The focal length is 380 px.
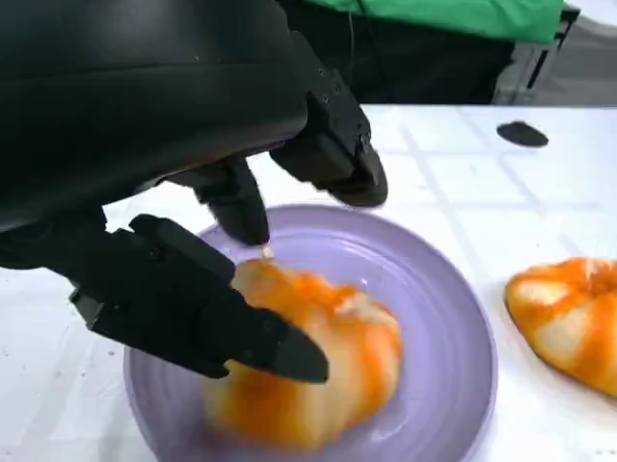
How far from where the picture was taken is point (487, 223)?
319 millimetres

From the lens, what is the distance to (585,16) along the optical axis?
0.605 m

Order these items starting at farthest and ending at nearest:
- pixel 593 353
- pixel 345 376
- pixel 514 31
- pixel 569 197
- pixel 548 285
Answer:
pixel 514 31, pixel 569 197, pixel 548 285, pixel 593 353, pixel 345 376

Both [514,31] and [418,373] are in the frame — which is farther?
[514,31]

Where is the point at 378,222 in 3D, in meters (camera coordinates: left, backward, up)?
(-0.046, -0.271, 0.007)

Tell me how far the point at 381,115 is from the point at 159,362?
0.376 metres

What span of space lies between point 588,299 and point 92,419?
272 mm

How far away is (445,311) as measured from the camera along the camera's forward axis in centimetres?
23.2

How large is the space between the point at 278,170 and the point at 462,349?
0.230m

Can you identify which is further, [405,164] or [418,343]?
[405,164]

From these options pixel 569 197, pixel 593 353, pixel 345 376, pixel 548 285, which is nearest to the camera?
pixel 345 376

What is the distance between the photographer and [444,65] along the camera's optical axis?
2.039 ft

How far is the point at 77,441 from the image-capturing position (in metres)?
0.181

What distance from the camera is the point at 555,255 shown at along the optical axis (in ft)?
0.967

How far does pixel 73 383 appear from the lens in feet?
0.661

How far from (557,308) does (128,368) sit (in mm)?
232

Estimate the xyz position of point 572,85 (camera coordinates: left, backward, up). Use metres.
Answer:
(-0.514, -0.746, 0.295)

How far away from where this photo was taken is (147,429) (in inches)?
6.30

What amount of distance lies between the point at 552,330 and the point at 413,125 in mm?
301

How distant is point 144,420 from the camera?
163 millimetres

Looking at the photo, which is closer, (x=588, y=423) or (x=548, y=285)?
(x=588, y=423)

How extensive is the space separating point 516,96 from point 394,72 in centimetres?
23.2

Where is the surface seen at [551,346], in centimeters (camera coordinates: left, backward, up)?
(-13.4, -21.2, -6.4)
